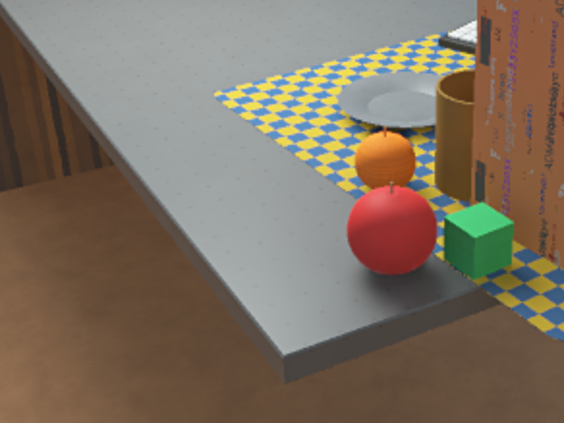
Assess if the plate at (393, 99) is at a larger distance from the camera than the cube at (478, 240).
A. No
B. Yes
B
Depth reading at point (433, 60)?
A. 663 mm
B. 1329 mm
B
How far into the scene is point (414, 132), counting from the camera?
A. 611 mm
B. 1148 mm
B
Which sits in front relative to the camera, point (541, 132) or point (439, 172)?
A. point (541, 132)
B. point (439, 172)
A
What's the straight distance from the cube at (478, 240) over to the plate at (393, 99)?
A. 386 mm
B. 186 mm
A
